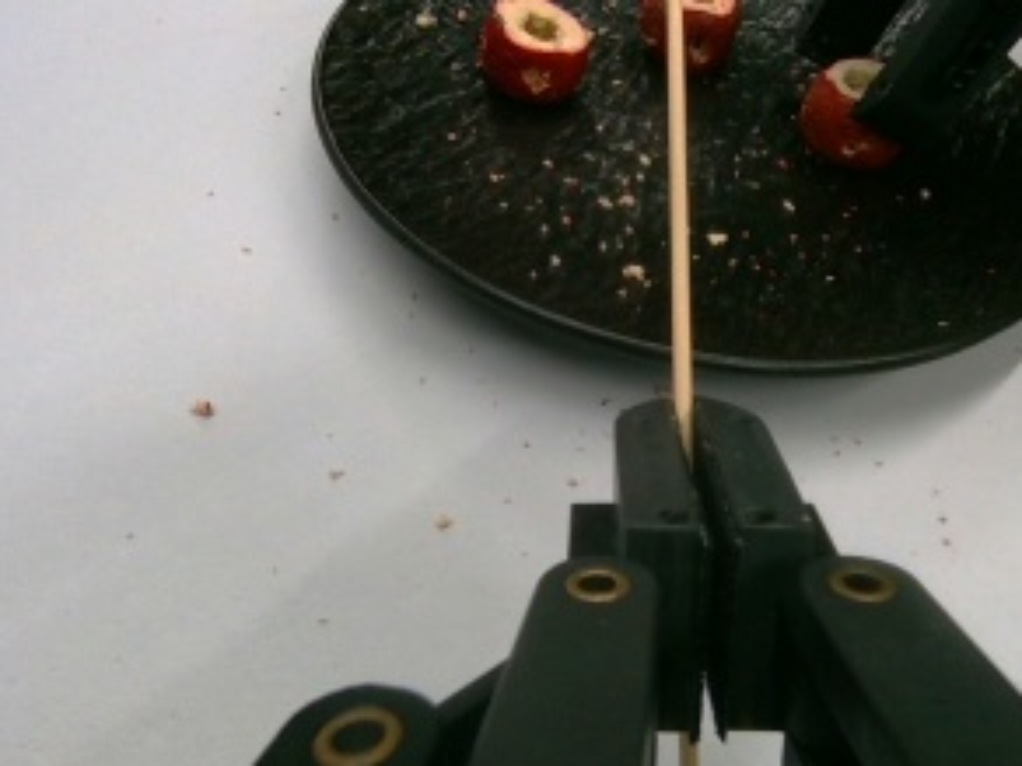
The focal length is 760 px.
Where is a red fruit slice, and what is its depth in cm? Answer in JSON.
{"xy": [537, 40], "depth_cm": 20.2}
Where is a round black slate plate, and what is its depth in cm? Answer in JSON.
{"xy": [866, 271], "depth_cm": 18.6}
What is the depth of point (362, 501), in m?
0.15
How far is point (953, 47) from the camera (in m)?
0.18
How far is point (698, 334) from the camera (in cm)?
15.8
